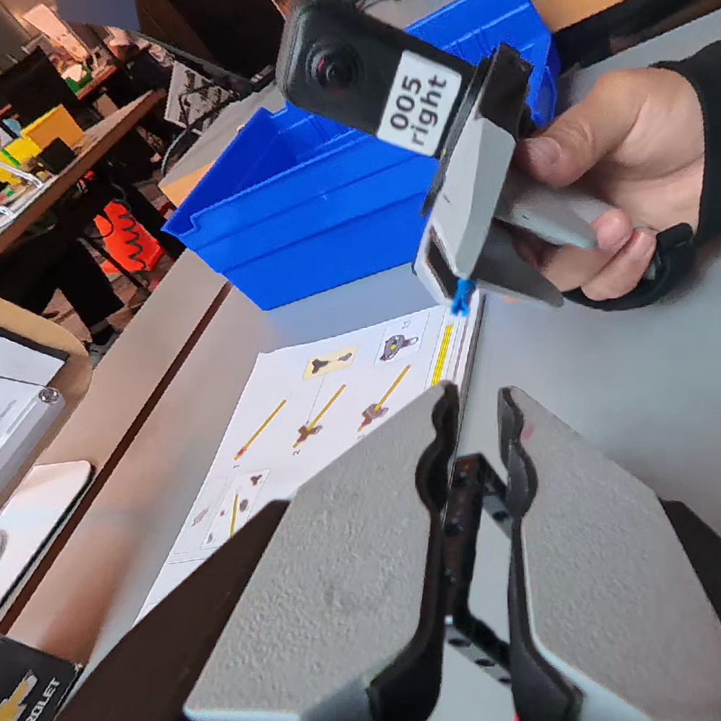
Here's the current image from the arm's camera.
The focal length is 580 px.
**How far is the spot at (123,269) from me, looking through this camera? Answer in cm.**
291 centimeters.

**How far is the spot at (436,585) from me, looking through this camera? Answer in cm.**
8 centimeters.

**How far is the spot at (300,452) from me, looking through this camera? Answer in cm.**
38 centimeters.

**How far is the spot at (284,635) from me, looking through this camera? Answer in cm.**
7 centimeters.

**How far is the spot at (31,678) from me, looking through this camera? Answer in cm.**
34 centimeters.

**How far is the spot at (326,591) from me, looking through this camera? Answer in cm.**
8 centimeters.

